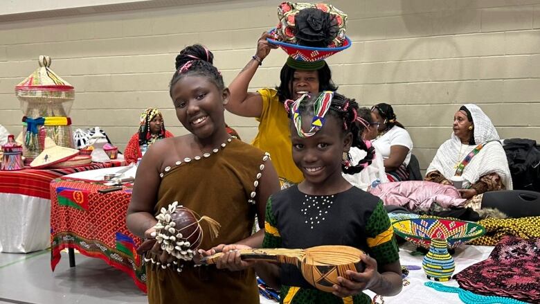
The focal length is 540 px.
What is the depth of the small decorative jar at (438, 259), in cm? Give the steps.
Edges: (438, 238), (438, 281)
Actual span ≈ 22.4 cm
Span in pixels = 281 − 238 = 43 px
Depth = focal length × actual span ÷ span in pixels = 540 × 22.4 ÷ 43 = 281.3 cm
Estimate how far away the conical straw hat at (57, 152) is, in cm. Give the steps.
Edges: (45, 138), (78, 153)
Actual span ≈ 29.8 cm
Span in pixels = √((78 − 45)² + (153 − 138)²) = 36 px
Depth = focal length × actual span ÷ span in pixels = 540 × 29.8 ÷ 36 = 447.0 cm
